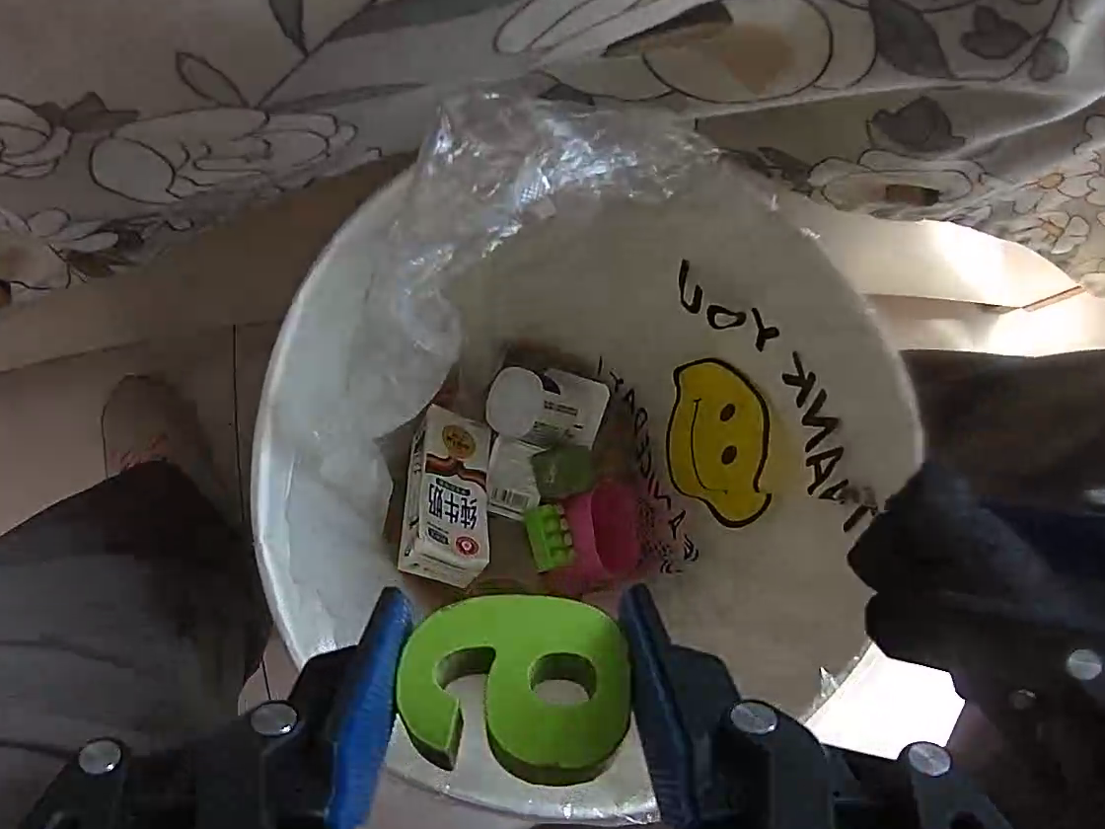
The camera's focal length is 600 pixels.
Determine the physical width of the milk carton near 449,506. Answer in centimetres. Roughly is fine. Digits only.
5
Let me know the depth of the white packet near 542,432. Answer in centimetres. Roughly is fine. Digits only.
40
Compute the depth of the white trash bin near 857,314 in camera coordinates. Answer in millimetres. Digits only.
205
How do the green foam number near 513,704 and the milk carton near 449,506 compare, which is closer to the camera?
green foam number
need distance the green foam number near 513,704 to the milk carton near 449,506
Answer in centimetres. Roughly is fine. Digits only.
27
